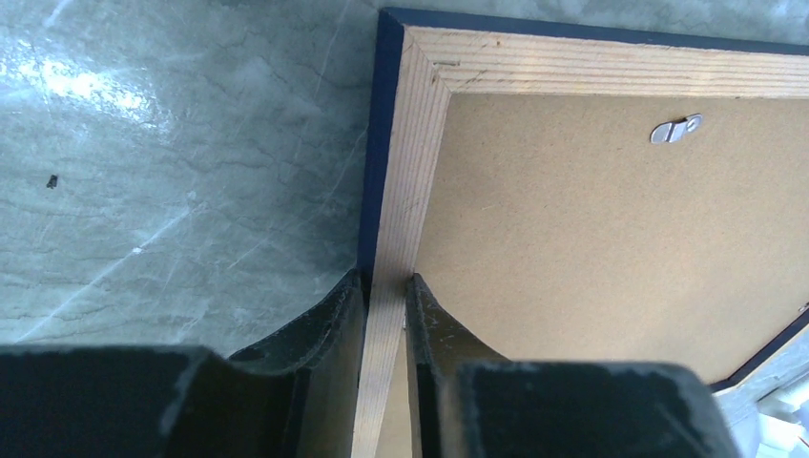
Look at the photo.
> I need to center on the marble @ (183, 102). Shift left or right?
Easy: left.
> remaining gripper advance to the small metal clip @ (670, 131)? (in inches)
About 1.8 in.
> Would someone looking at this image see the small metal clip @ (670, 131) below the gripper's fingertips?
No.
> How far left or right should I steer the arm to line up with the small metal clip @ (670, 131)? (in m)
Looks like 0.105 m right.
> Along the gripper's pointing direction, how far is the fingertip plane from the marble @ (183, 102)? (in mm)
About 6 mm.
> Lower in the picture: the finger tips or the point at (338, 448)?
The point at (338, 448) is lower in the picture.
